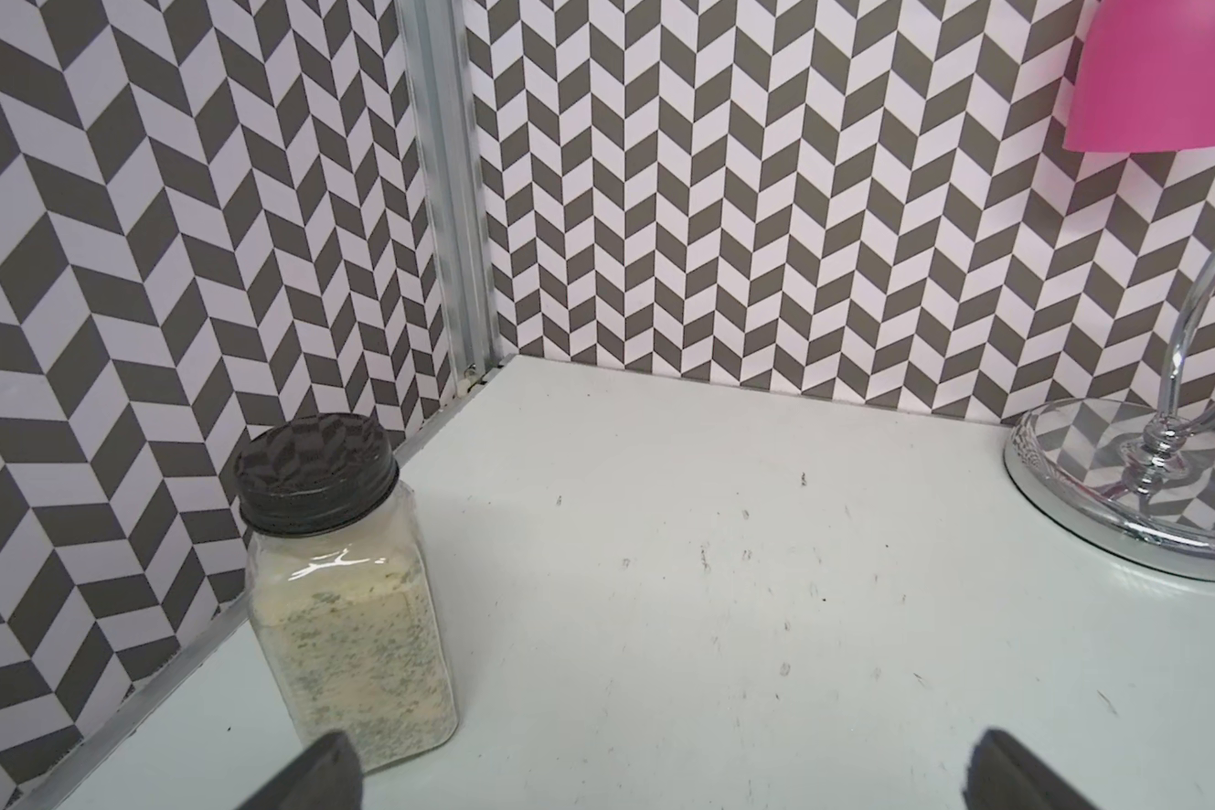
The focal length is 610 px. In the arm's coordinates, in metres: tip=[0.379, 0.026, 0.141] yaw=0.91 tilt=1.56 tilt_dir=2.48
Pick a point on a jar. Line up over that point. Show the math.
Jar: at (349, 590)
Going straight down, the gripper lands: below the picture
Gap right in the picture: about -0.081 m
Gap up in the picture: about 0.078 m
Picture right, in the arm's axes = (cos(yaw), sin(yaw)) = (cos(0.91), sin(0.91)) = (0.614, 0.790)
Picture up, in the arm's axes = (-sin(yaw), cos(yaw)) = (-0.790, 0.614)
Move = gap right * picture right + gap up * picture up = -0.081 * (0.614, 0.790) + 0.078 * (-0.790, 0.614) = (-0.111, -0.016) m
Target = tip + move = (0.379, 0.026) + (-0.111, -0.016) = (0.268, 0.010) m
Length of the move = sqrt((-0.111)^2 + (-0.016)^2) = 0.112 m
Lined up before moving (within 0.02 m)? 0.112 >= 0.02, so no
